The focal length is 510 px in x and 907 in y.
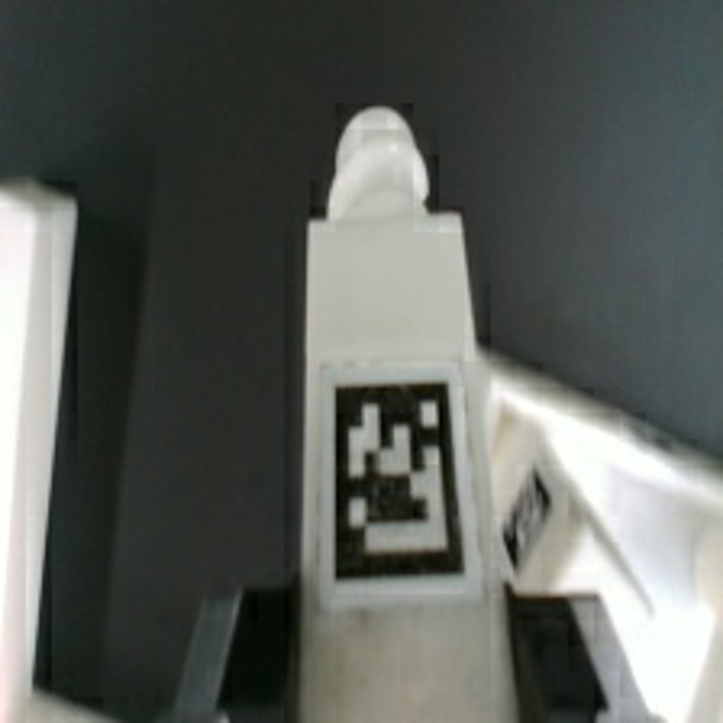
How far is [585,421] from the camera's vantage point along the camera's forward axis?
0.245 m

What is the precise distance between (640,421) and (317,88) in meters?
0.179

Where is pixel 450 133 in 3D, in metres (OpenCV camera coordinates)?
(0.038, -0.057, 0.232)

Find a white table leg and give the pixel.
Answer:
(395,356)

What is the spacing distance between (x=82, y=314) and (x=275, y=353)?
0.297 feet

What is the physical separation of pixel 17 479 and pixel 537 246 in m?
0.242

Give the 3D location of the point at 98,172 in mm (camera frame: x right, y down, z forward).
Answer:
(-121, -47, 232)

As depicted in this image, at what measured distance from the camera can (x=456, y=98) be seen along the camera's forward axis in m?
0.230

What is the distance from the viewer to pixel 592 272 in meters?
0.240

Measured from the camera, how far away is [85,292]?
238mm

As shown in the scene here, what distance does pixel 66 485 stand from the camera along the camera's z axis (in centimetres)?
24.9

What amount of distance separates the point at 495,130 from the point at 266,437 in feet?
0.442

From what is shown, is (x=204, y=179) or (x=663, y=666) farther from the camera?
(x=663, y=666)

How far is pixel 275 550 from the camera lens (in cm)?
25.5

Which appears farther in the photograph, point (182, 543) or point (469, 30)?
point (182, 543)

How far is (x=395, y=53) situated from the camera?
22.8cm

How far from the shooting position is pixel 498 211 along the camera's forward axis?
0.236 metres
